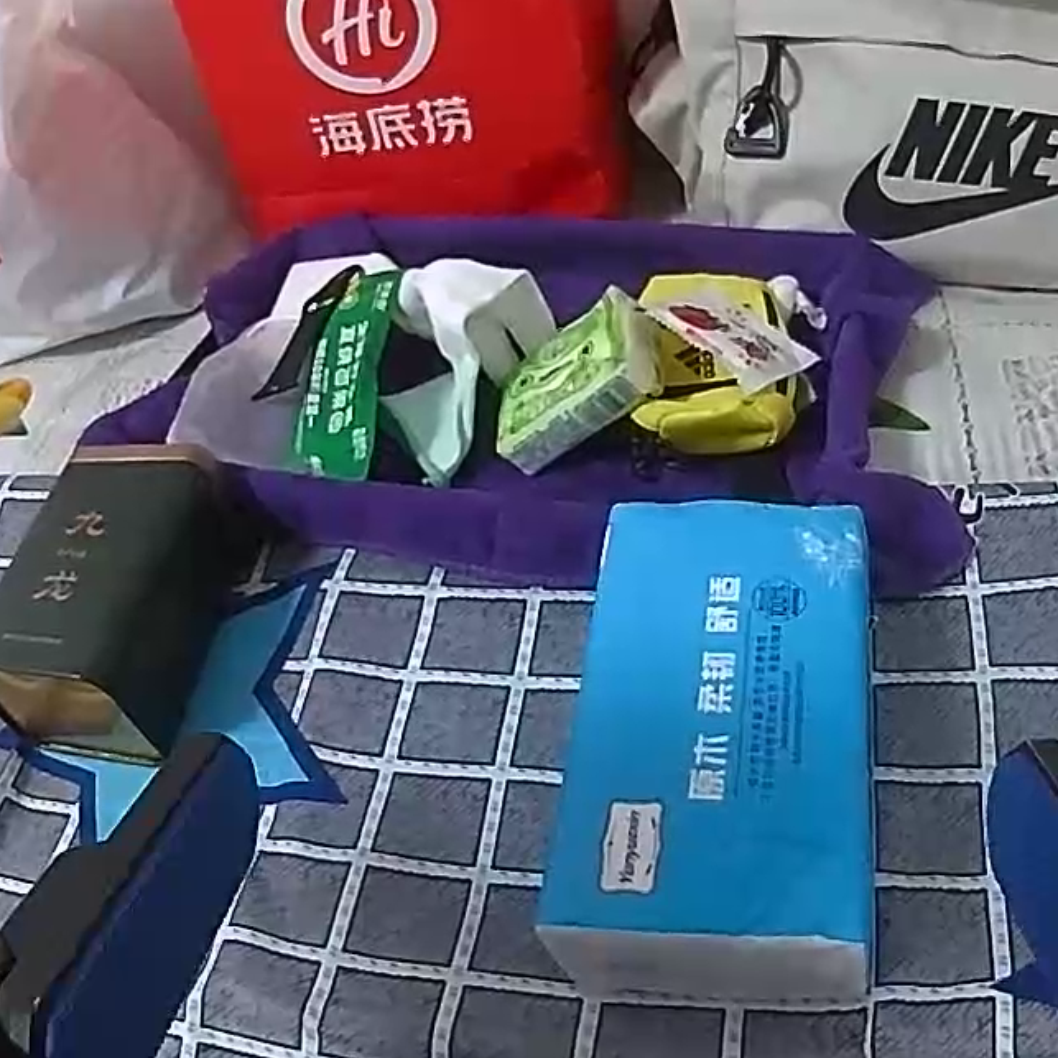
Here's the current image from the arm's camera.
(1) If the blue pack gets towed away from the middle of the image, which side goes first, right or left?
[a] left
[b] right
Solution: b
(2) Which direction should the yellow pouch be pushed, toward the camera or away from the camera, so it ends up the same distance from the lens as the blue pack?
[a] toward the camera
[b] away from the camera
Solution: a
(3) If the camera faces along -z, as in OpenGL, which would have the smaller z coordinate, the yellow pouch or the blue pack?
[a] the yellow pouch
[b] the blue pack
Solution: a
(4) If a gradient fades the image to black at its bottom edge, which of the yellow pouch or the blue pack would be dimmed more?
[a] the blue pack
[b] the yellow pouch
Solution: a
